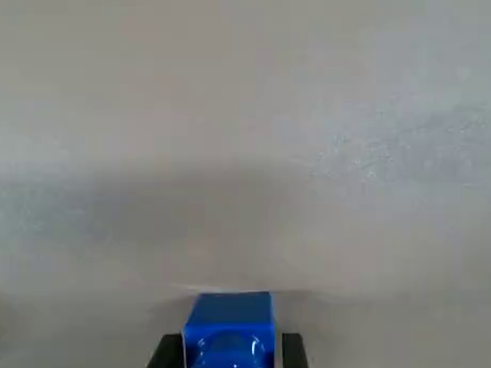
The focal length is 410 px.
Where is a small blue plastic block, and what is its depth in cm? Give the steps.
Position in the image: (228, 332)
Edges: (186, 363), (274, 361)
Apparent size = sqrt((274 - 186)**2 + (363 - 361)**2) = 88 px
Actual size ~ 3.1 cm
Distance from the camera = focal length * actual size / apparent size = 410 * 3.1 / 88 = 14.4 cm
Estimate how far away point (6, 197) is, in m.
0.174
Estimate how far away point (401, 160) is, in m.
0.171
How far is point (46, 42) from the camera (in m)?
0.169
